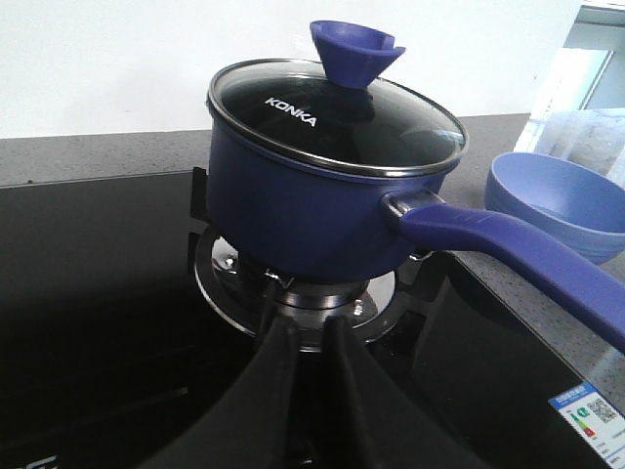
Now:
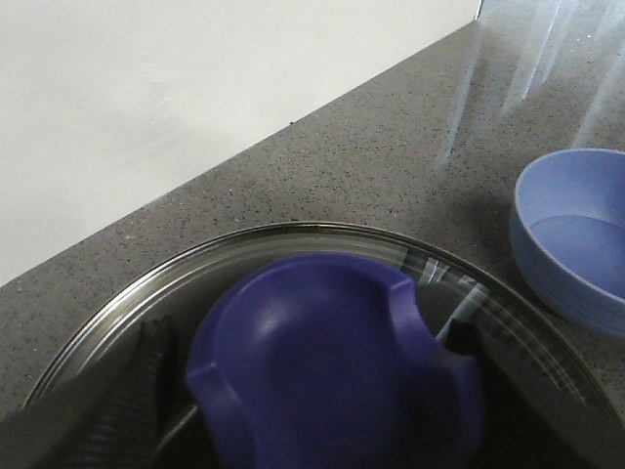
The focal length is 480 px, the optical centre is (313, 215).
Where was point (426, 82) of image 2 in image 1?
[471, 127]
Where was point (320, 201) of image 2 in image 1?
hidden
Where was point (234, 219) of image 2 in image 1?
hidden
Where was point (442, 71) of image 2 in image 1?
[487, 125]
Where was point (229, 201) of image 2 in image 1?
hidden
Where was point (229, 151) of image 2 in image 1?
hidden
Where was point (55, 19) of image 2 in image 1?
out of view
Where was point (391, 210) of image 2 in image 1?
hidden
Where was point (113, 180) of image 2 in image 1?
hidden
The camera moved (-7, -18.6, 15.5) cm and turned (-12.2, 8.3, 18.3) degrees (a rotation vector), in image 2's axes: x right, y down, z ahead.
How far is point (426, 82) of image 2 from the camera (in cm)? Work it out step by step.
In image 1: (471, 127)
Lens distortion: small
With the camera's turn undone = (471, 127) rotated by (12.2, -8.3, -18.3) degrees = (353, -16)
Disparity in y = -16 − 82 = -98 px
Pixels from centre = -16 − 215 = -231 px
Depth = (focal length × move down − pixels from centre × move ahead) / disparity = (480 × (-18.6) − (-231) × 15.5) / (-98) = (-8928 − (-3580.5)) / (-98) = -5347.5 / (-98) = 54.6 cm
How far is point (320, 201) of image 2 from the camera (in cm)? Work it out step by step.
In image 1: hidden, so can't triangulate
Estimated depth ≈ 41.1 cm
